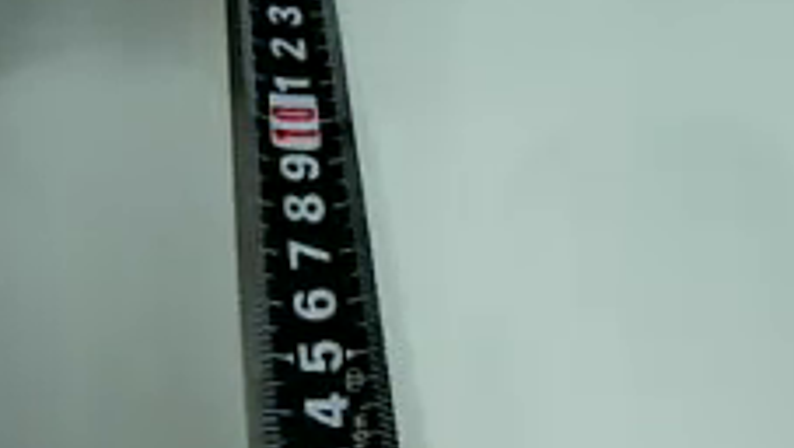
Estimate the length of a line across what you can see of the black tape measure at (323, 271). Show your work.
Actual size ≈ 2.3 cm
Opposite edges: (244, 280), (373, 266)
Size in the image = sqrt((373 - 244)^2 + (280 - 266)^2) = 130 px
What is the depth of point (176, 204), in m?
0.15
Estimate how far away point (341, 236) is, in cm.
13.3
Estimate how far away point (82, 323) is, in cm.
14.6
